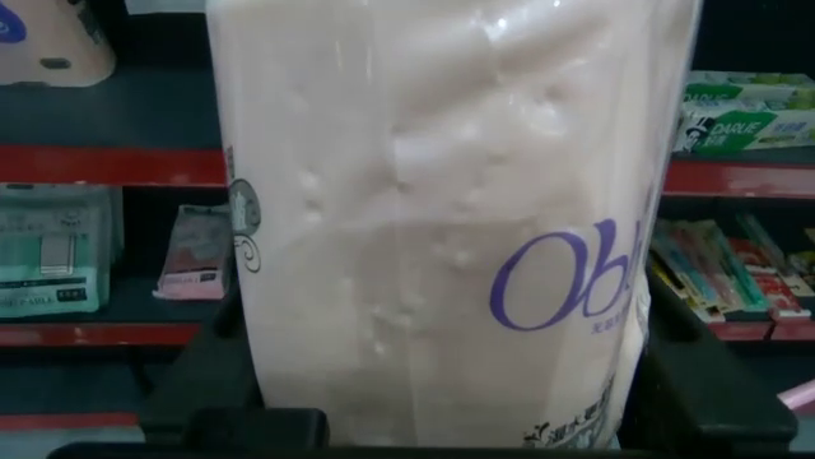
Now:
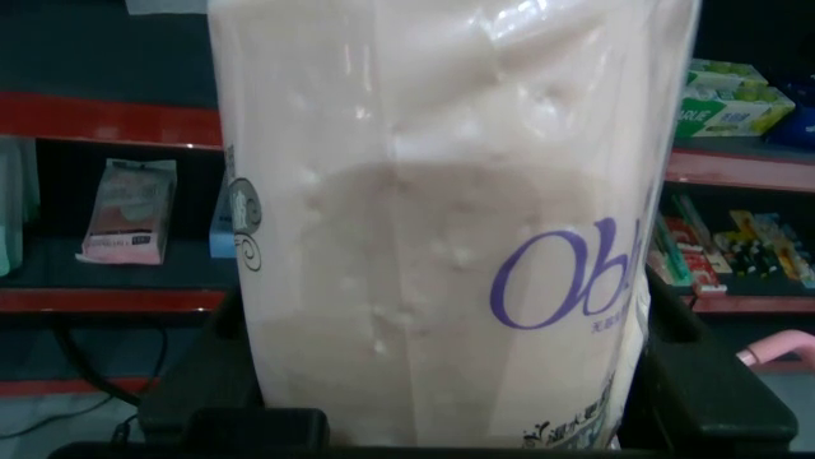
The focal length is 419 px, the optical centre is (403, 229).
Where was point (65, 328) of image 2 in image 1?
[140, 363]
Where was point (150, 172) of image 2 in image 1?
[216, 216]
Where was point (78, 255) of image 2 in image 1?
[154, 292]
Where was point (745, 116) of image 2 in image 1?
[801, 125]
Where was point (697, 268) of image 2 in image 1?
[772, 291]
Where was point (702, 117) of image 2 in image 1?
[752, 129]
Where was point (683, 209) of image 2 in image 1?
[748, 228]
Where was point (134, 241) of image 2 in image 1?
[202, 278]
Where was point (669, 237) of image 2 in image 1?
[735, 259]
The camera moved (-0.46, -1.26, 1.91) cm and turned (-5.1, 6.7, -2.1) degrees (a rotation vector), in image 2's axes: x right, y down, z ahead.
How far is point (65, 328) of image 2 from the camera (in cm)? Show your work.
In image 1: (140, 363)
Lens distortion: small
Without the rotation = (140, 363) rotated by (5.1, -6.7, 2.1) degrees = (69, 321)
Parallax in y = 321 - 328 = -7 px, too small to triangulate
Depth ≈ 97.1 cm
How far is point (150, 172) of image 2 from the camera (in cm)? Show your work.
In image 1: (216, 216)
Lens distortion: small
Without the rotation = (216, 216) rotated by (5.1, -6.7, 2.1) degrees = (153, 168)
Parallax in y = 168 - 172 = -4 px, too small to triangulate
Depth ≈ 78.1 cm
